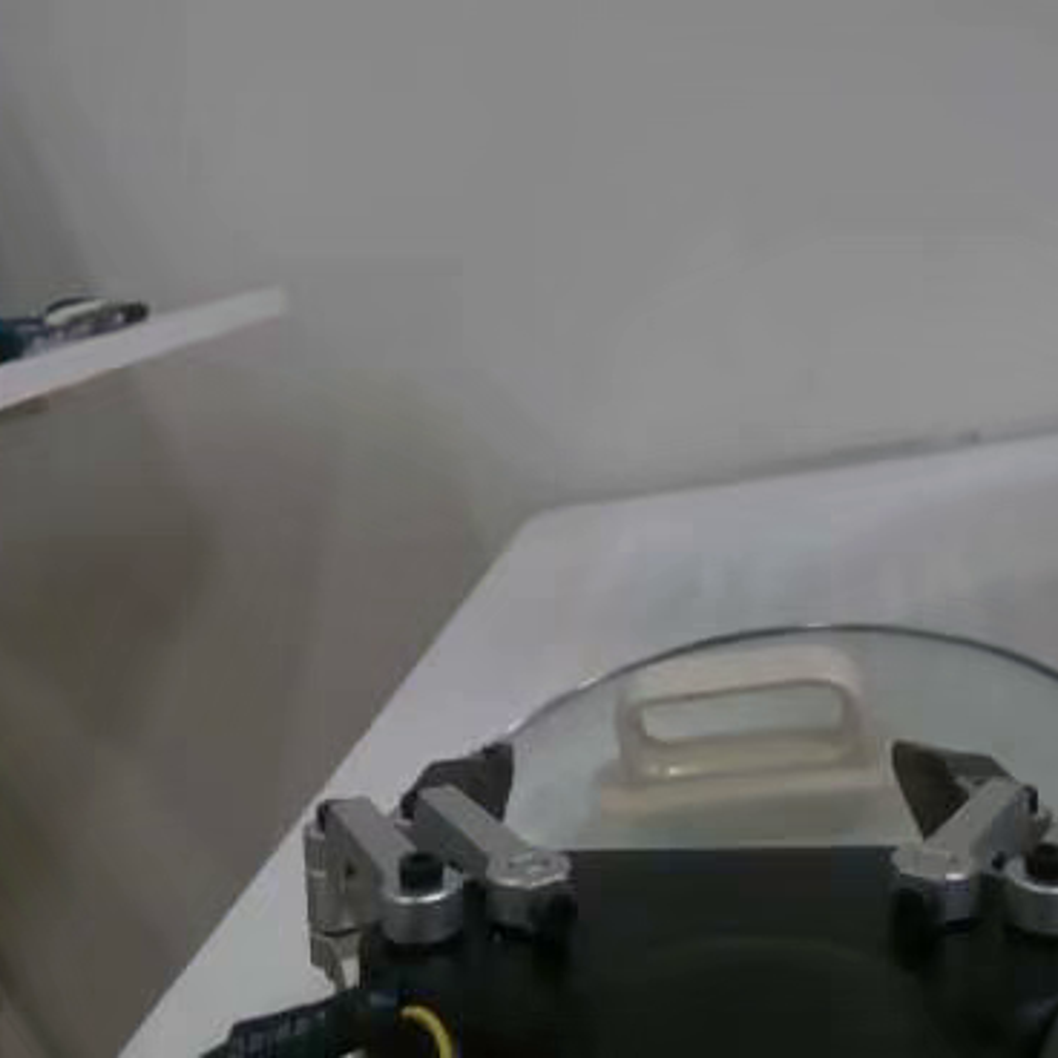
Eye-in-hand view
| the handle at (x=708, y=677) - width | 44 mm |
